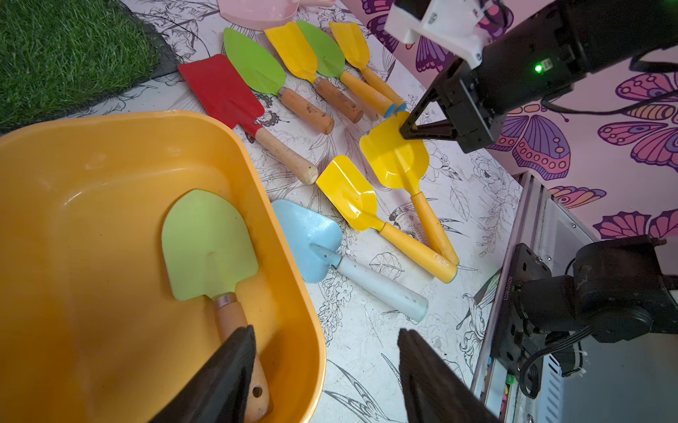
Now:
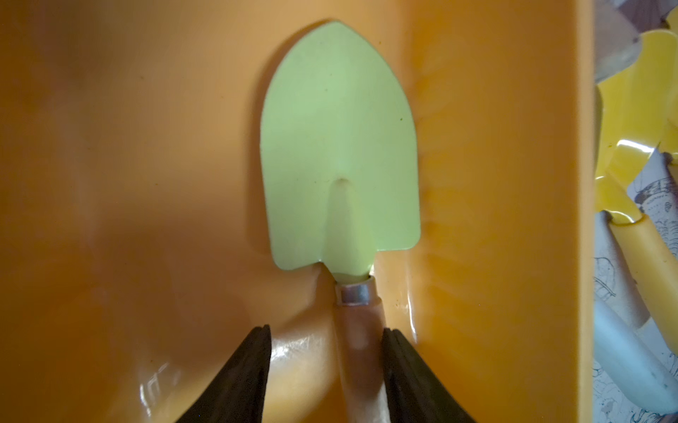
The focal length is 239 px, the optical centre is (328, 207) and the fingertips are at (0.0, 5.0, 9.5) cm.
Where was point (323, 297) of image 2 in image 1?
[209, 311]
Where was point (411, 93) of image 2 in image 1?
[237, 206]
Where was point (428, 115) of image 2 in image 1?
[246, 211]
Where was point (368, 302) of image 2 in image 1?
[229, 302]
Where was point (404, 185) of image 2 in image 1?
[244, 244]
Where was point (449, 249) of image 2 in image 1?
[270, 267]
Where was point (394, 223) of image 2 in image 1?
[242, 264]
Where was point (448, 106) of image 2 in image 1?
[249, 206]
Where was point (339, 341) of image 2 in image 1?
[217, 326]
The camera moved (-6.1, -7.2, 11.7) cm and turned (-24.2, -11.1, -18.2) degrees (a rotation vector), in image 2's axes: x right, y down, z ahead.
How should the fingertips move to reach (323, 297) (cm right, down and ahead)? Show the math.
In image 1: (209, 311)
Lens distortion: small
Without the rotation = (209, 311) rotated by (24.2, 11.1, 18.2) degrees = (259, 173)
Disparity in y = 173 - 297 = -124 px
Pixels from centre = 173 - 207 = -34 px
Depth = (focal length × move down - pixels from centre × move ahead) / disparity = (239 × (-7.2) - (-34) × 11.7) / (-124) = (-1720.8 - (-397.8)) / (-124) = -1323 / (-124) = 10.7 cm
Right of the camera ≈ -0.2 cm
Down from the camera ≈ 3.8 cm
Offset = (right, down, depth) - fingertips = (-0.2, 3.8, 10.7) - (0.0, 5.0, 9.5) = (-0.2, -1.2, 1.2) cm
If I closed now, would that point be between the fingertips? no
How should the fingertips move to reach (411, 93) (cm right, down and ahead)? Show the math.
In image 1: (237, 206)
Lens distortion: small
Without the rotation = (237, 206) rotated by (24.2, 11.1, 18.2) degrees = (301, 79)
Disparity in x = 301 - 411 = -110 px
Pixels from centre = 301 - 328 = -27 px
Depth = (focal length × move right - pixels from centre × move ahead) / disparity = (239 × (-6.1) - (-27) × 11.7) / (-110) = (-1457.9 - (-315.9)) / (-110) = -1142 / (-110) = 10.4 cm
Right of the camera ≈ 3.6 cm
Down from the camera ≈ -4.7 cm
Offset = (right, down, depth) - fingertips = (3.6, -4.7, 10.4) - (0.0, 5.0, 9.5) = (3.6, -9.7, 0.9) cm
If I closed now, would that point be between the fingertips? no
